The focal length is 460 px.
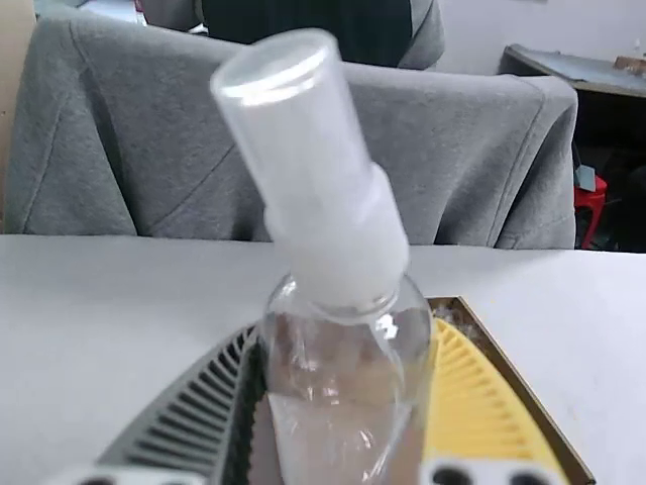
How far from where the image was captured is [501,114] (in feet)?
1.316

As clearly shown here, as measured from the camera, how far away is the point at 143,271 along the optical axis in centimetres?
36.8

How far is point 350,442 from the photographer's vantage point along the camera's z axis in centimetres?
11.1

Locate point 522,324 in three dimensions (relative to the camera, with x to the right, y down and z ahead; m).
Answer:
(0.168, 0.068, 0.374)

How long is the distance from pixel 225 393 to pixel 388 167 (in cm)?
36.2

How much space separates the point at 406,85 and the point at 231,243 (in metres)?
0.205

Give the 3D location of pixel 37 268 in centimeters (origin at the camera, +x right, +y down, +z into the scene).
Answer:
(-21.2, 2.1, 34.9)

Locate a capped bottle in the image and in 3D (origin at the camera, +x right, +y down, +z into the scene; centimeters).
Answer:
(338,395), at (0.5, 3.5, 10.5)

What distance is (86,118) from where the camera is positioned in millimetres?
359

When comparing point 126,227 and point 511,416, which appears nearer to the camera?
point 511,416

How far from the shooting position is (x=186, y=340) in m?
0.323

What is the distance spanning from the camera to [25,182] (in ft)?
1.232

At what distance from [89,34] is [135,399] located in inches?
9.88

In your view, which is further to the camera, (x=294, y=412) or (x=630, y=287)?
(x=630, y=287)

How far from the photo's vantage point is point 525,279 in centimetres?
42.3

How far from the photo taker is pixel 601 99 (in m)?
1.760

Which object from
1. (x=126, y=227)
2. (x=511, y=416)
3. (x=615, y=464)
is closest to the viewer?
(x=511, y=416)
